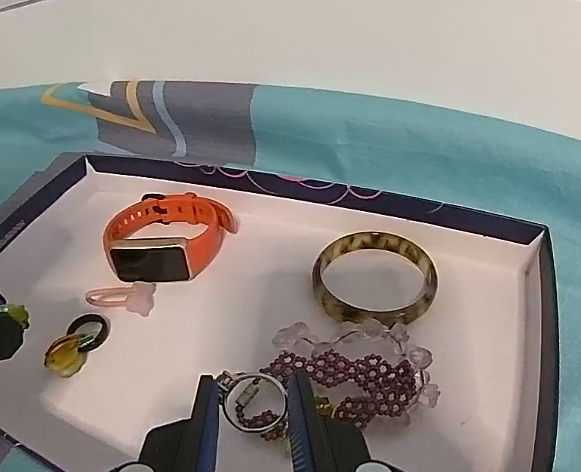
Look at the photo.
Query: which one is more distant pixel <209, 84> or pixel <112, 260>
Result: Pixel <209, 84> lies farther out.
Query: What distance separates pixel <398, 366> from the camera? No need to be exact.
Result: 17 centimetres or so.
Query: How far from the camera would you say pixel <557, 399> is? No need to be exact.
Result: It's 14 centimetres away.
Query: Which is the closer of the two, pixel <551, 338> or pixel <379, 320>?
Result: Closer: pixel <551, 338>
